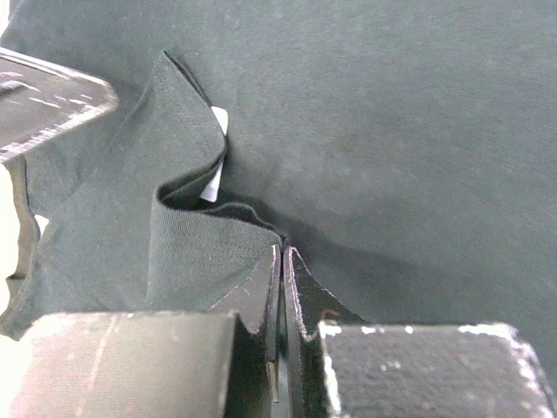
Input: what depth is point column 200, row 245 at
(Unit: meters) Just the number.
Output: 0.171
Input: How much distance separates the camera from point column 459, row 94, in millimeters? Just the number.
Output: 124
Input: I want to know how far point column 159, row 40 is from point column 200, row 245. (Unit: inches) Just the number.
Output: 4.4
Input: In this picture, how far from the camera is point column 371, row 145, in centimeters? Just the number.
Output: 14.3
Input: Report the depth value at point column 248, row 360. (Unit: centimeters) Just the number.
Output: 4.9
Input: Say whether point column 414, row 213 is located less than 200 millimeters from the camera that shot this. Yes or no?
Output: Yes.
